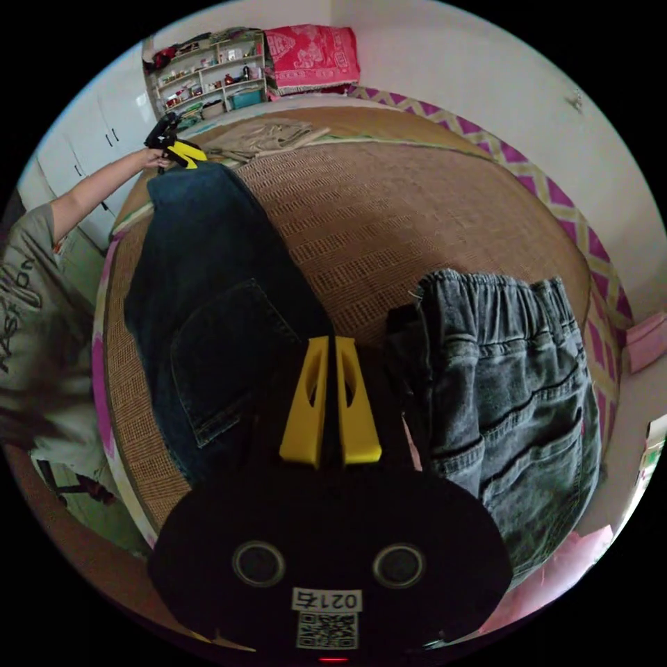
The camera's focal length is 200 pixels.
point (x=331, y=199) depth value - 35 centimeters
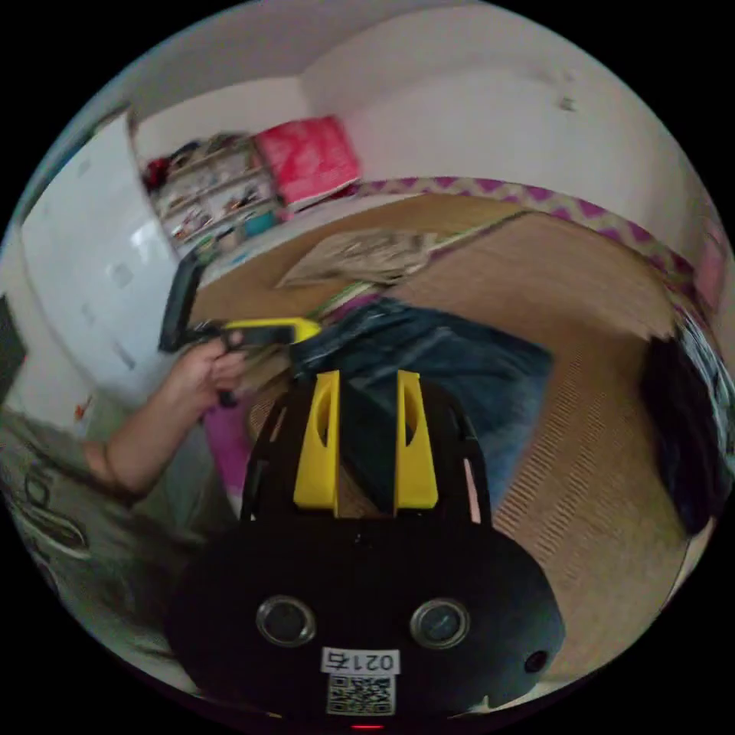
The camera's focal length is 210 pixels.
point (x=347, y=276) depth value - 58 centimeters
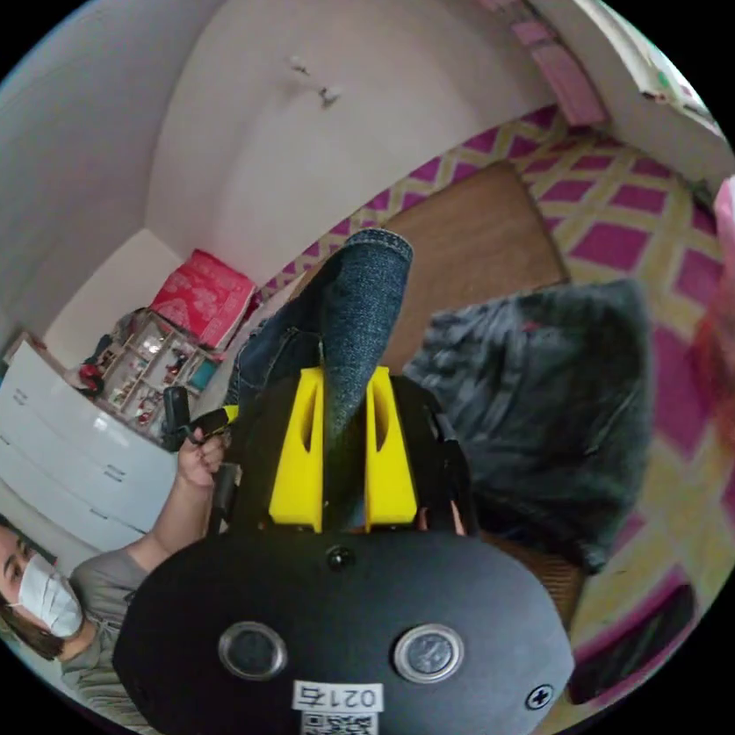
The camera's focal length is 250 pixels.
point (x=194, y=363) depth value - 257 centimeters
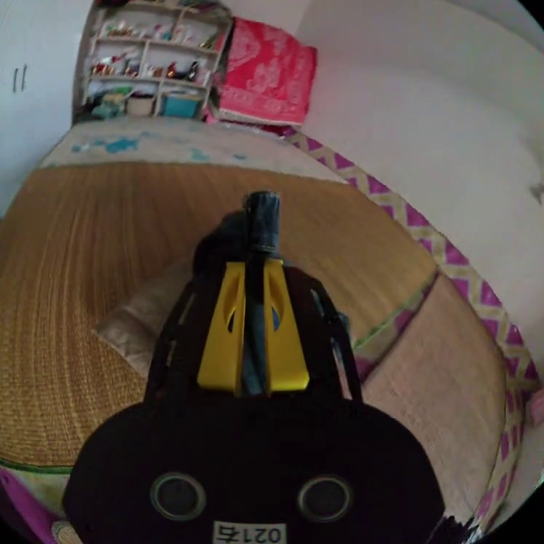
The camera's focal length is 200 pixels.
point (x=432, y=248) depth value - 128 centimeters
